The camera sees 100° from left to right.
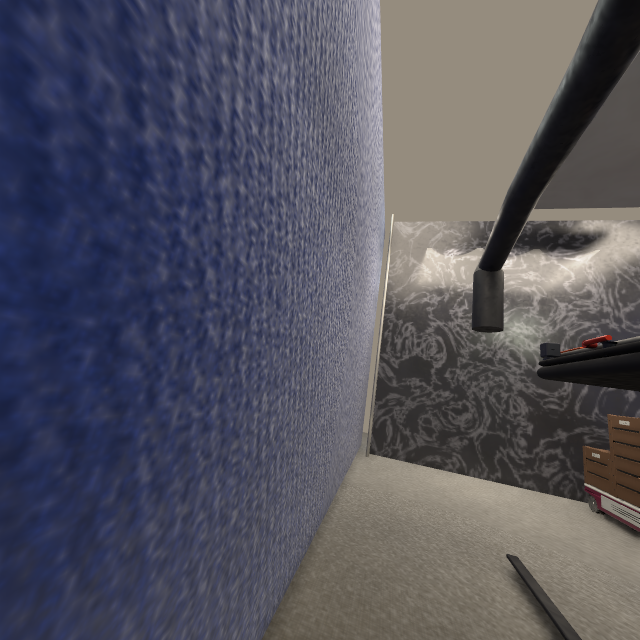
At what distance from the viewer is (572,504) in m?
1.834

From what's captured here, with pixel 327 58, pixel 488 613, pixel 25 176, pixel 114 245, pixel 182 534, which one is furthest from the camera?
pixel 488 613

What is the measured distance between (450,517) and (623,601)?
0.567 meters

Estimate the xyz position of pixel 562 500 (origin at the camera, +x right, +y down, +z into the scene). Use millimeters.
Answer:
(1715, 1276, 1888)

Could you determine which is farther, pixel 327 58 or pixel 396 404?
pixel 396 404

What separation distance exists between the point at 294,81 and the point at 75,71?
1.377ft

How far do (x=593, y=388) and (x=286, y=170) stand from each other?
9.260 ft

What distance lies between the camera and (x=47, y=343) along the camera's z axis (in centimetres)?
17.1

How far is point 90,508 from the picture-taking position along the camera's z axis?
0.206 meters

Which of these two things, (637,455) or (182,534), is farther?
(637,455)

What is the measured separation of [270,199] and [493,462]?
8.475 feet

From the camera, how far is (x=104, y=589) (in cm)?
22.3

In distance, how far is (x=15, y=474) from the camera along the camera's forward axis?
162 mm

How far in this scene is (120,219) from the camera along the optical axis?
20.8 centimetres

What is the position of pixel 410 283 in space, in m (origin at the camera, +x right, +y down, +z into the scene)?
(0.892, -0.360, 2.630)

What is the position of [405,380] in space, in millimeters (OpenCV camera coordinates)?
(775, 548, 2418)

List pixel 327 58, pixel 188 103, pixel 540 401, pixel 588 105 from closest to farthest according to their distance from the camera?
pixel 188 103
pixel 327 58
pixel 588 105
pixel 540 401

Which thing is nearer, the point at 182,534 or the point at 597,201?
the point at 182,534

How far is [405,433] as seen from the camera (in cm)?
231.2

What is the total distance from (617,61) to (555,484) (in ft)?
8.185

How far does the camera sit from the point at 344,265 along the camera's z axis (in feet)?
3.446

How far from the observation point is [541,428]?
2091mm

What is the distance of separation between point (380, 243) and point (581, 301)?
1752 millimetres
